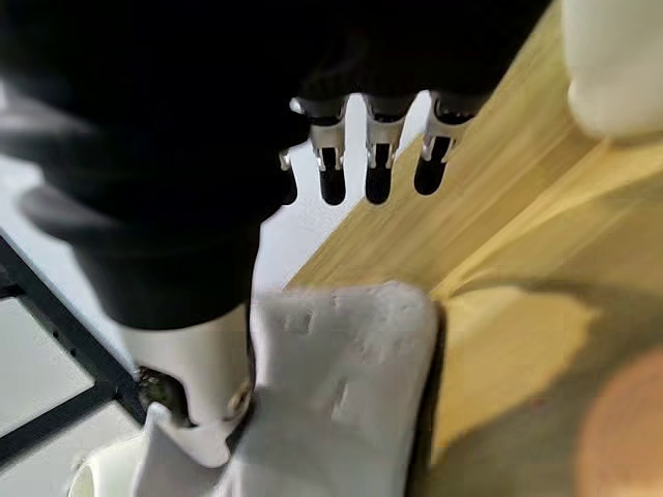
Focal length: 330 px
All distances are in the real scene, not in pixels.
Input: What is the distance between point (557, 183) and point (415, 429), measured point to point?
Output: Just about 17.9 cm.
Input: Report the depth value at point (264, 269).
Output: 36.4 cm from the camera.
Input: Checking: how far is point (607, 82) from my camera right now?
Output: It's roughly 14.5 cm from the lens.
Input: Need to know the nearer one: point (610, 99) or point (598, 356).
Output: I'd say point (598, 356).
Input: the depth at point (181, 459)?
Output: The depth is 9.3 cm.
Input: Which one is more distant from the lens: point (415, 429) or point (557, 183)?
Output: Point (557, 183) is deeper.
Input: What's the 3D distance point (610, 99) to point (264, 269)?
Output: roughly 30.0 cm
